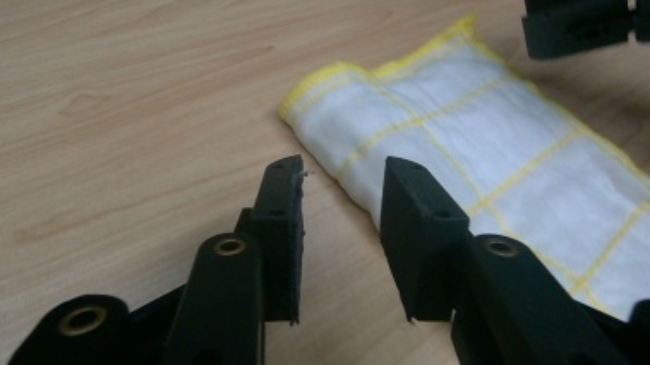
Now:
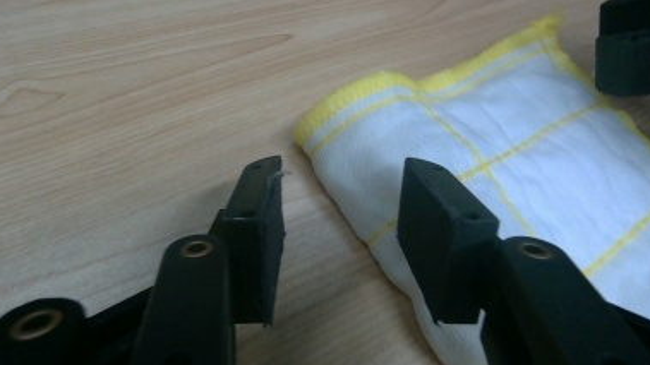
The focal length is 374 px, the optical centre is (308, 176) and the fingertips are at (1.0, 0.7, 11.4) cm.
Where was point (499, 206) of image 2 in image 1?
[429, 147]
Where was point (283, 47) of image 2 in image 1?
[267, 55]
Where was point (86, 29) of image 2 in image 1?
[120, 53]
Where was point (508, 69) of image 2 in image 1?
[439, 58]
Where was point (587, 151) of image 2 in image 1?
[498, 109]
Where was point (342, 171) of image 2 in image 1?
[314, 130]
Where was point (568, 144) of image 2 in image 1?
[484, 105]
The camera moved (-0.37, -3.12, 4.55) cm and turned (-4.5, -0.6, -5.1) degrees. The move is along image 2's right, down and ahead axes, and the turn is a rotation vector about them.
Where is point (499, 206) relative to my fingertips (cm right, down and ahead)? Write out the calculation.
In image 1: (429, 147)
Lens distortion: small
Without the rotation = (429, 147) rotated by (4.5, 0.6, 5.1) degrees = (438, 128)
Shift in y = 128 - 206 = -78 px
Pixels from centre = 128 - 176 = -48 px
Depth = (focal length * move down - pixels from centre * move ahead) / shift = (374 * (-3.12) - (-48) * 4.55) / (-78) = (-1166.88 - (-218.4)) / (-78) = -948.48 / (-78) = 12.2 cm
Right of the camera = (x - centre x) * depth / focal length = (499 - 308) * 12.2 / 374 = 6.2 cm
Down from the camera = (y - centre y) * depth / focal length = (206 - 176) * 12.2 / 374 = 1.0 cm
Offset = (right, down, depth) - fingertips = (6.2, 1.0, 12.2) - (1.0, 0.7, 11.4) = (5.2, 0.3, 0.8) cm
Between the fingers? no
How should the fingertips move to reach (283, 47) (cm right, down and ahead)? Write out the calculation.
In image 1: (267, 55)
Lens distortion: small
Without the rotation = (267, 55) rotated by (4.5, 0.6, 5.1) degrees = (282, 19)
Shift in y = 19 - 47 = -28 px
Pixels from centre = 19 - 176 = -157 px
Depth = (focal length * move down - pixels from centre * move ahead) / shift = (374 * (-3.12) - (-157) * 4.55) / (-28) = (-1166.88 - (-714.35)) / (-28) = -452.53 / (-28) = 16.2 cm
Right of the camera = (x - centre x) * depth / focal length = (283 - 308) * 16.2 / 374 = -1.1 cm
Down from the camera = (y - centre y) * depth / focal length = (47 - 176) * 16.2 / 374 = -5.6 cm
Offset = (right, down, depth) - fingertips = (-1.1, -5.6, 16.2) - (1.0, 0.7, 11.4) = (-2.1, -6.3, 4.8) cm
Between the fingers? no
